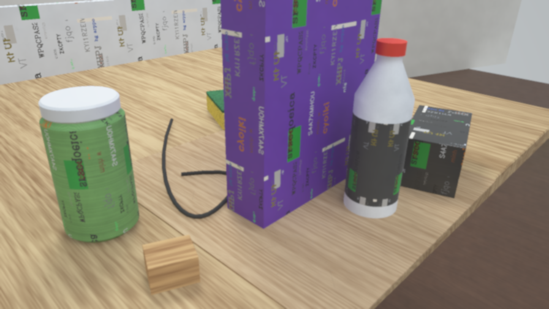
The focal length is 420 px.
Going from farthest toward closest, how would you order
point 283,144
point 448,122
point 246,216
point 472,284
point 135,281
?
point 472,284
point 448,122
point 246,216
point 283,144
point 135,281

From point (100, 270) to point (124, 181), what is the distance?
8.6 centimetres

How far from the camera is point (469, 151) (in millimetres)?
653

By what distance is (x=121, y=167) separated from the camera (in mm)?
414

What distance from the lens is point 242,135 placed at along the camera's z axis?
1.412ft

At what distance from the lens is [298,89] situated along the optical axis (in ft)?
1.392

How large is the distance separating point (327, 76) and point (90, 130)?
0.243 metres

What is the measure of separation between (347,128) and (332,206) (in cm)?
9.9

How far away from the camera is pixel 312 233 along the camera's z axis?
45.1 centimetres

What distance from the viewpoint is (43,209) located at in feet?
1.592

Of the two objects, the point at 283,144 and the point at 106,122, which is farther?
the point at 283,144

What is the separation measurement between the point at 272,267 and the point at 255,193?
81mm

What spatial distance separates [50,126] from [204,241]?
0.592 feet

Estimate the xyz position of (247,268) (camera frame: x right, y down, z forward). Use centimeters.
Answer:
(-2.5, 10.8, 39.9)

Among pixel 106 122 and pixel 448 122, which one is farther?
pixel 448 122

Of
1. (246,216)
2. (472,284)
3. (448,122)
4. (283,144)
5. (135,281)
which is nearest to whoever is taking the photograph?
(135,281)

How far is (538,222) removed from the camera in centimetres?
200.7

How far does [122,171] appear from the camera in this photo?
0.417 m

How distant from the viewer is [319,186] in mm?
514

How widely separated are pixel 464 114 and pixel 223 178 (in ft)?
1.137

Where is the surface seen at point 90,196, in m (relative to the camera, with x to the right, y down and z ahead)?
(-0.176, 0.040, 0.404)

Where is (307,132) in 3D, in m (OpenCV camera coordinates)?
(0.036, -0.024, 0.461)
